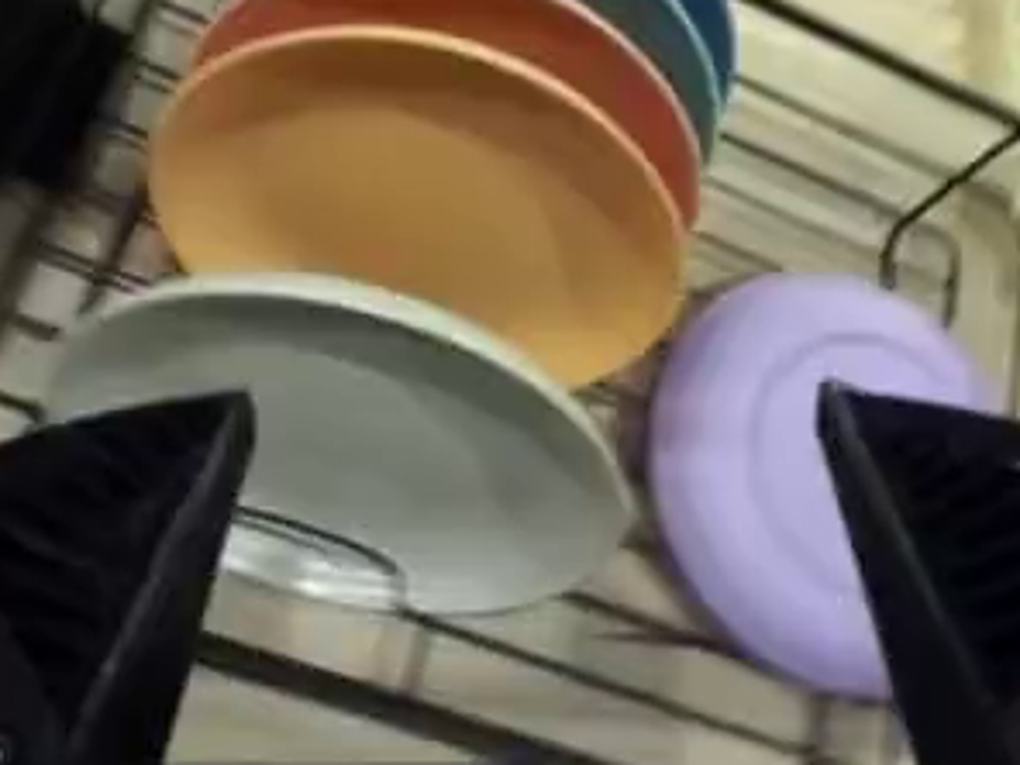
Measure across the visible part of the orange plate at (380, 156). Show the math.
True size ≈ 16.5 cm
Opposite edges: (169, 107), (680, 261)
Size in pixels = √((680 - 169)² + (261 - 107)²) = 534 px
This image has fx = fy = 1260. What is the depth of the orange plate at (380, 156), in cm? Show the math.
Distance = focal length · true size / size in pixels = 1260 · 16.5 / 534 = 38.9 cm
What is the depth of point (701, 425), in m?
0.49
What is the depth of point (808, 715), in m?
0.50
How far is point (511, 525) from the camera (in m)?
0.42
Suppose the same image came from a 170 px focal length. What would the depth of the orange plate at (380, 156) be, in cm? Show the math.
Distance = focal length · true size / size in pixels = 170 · 16.5 / 534 = 5.3 cm
